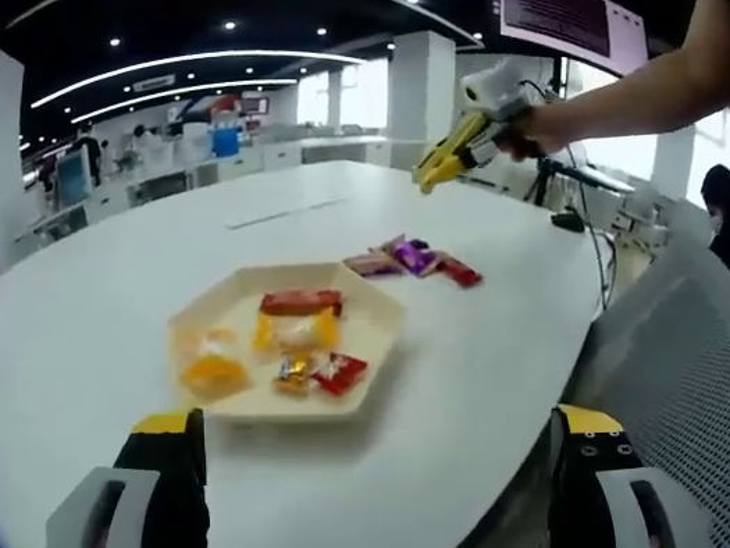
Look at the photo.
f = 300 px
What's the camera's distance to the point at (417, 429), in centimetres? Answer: 18.2 cm
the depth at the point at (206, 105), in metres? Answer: 5.004 m
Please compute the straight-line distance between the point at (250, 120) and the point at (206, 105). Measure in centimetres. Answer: 179.9 cm
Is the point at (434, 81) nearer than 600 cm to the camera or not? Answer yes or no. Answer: yes
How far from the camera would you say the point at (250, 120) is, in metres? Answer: 4.516 m
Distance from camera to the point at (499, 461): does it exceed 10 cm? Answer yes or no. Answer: yes
